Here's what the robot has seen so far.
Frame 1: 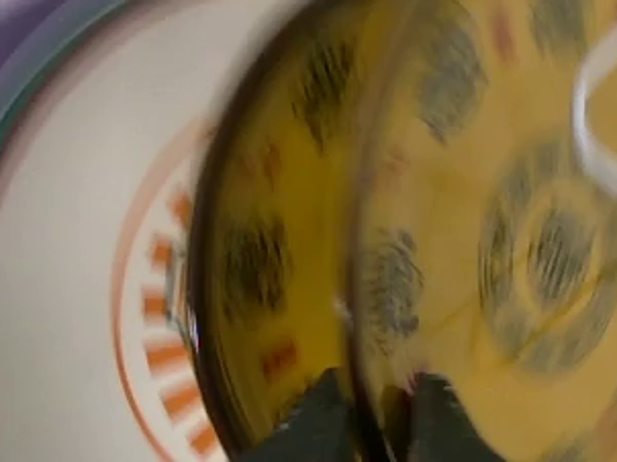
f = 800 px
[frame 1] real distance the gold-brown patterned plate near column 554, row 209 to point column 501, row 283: 23 millimeters
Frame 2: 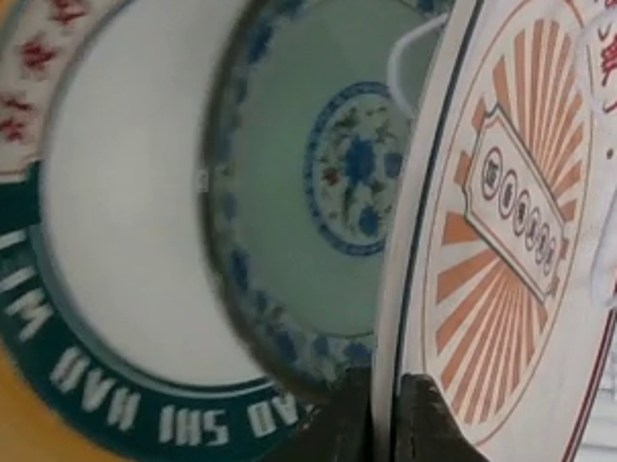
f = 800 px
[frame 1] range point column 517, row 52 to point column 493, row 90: 11 millimeters
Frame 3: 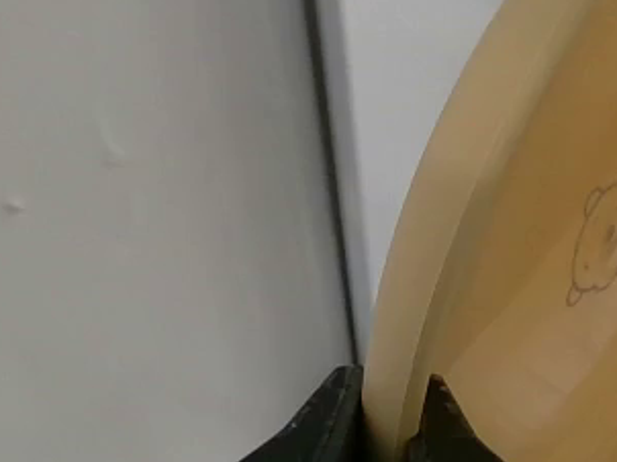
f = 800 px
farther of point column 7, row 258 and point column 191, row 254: Point column 191, row 254
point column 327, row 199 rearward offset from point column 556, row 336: 387 millimeters
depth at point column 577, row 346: 197 millimeters
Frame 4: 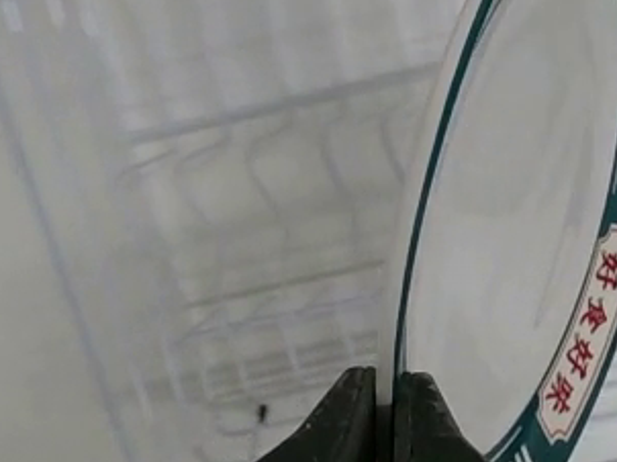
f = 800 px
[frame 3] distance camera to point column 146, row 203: 467 millimeters
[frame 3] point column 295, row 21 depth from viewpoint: 522 millimeters
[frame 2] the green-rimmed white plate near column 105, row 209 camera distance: 229 millimeters
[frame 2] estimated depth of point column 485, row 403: 199 millimeters
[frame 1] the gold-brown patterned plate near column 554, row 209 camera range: 178 millimeters
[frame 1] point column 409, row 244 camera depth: 155 millimeters
